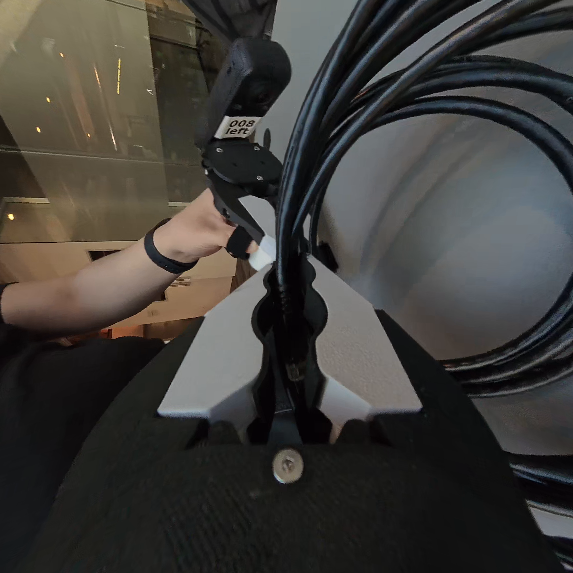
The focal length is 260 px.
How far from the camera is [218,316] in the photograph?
95 millimetres

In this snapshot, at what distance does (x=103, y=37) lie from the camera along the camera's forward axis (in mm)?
1557

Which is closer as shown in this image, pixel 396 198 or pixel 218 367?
pixel 218 367

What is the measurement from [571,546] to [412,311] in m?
0.119

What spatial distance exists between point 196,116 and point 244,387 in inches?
192.75

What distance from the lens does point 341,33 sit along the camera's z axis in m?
0.083

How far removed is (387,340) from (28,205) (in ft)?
11.482

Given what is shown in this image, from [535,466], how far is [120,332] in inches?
236.54

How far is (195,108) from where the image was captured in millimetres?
3942

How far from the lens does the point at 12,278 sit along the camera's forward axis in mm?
3419

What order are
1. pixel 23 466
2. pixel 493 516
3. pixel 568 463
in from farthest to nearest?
pixel 23 466
pixel 568 463
pixel 493 516

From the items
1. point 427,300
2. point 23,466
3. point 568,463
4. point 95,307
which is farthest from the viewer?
point 95,307

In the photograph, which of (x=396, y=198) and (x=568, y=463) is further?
(x=396, y=198)

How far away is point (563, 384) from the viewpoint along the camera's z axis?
0.360 ft

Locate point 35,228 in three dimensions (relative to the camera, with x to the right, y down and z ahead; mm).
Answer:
(-2391, -548, 2555)

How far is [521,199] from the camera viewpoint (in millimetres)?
117

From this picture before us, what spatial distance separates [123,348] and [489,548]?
0.372 meters

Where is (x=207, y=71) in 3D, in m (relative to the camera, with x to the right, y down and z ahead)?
(-1.161, -3.212, 3.919)

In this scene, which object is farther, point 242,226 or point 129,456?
point 242,226

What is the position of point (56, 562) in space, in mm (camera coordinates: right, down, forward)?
(-36, 44, 43)

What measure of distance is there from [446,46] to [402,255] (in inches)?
4.90

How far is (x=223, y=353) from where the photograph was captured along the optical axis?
80mm

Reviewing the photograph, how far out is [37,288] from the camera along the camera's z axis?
35.8cm
